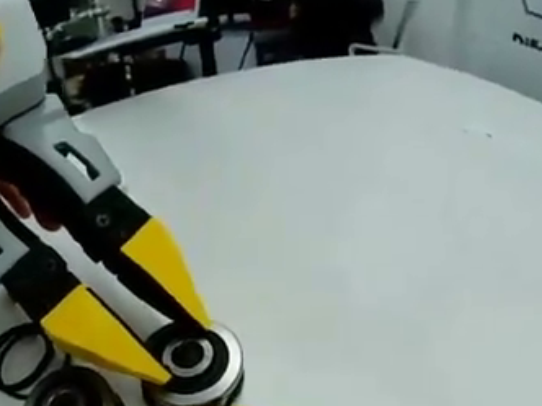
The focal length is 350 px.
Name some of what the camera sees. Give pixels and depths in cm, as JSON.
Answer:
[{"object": "small metal wheel", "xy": [199, 364], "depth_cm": 11.7}]

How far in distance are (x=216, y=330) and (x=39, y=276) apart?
0.238ft

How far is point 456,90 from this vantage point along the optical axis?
631 millimetres

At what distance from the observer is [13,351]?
0.432ft

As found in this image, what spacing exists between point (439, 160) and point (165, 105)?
383mm

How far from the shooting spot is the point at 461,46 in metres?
1.782

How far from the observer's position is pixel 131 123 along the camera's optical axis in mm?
427

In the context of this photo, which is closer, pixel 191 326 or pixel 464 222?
pixel 191 326

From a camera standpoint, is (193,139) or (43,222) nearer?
(43,222)

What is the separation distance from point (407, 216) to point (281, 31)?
6.496 ft

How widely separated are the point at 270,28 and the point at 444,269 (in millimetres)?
2078

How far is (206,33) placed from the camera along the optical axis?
0.641m

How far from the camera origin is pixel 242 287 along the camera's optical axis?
0.179m

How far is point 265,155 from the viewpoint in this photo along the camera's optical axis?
317 mm

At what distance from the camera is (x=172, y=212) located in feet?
0.784

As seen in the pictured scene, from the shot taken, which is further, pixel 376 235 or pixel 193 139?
pixel 193 139

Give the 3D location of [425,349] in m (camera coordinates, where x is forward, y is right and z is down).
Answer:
(0.143, 0.076, 0.067)

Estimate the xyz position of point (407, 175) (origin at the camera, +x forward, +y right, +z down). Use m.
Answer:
(0.289, 0.121, -0.026)
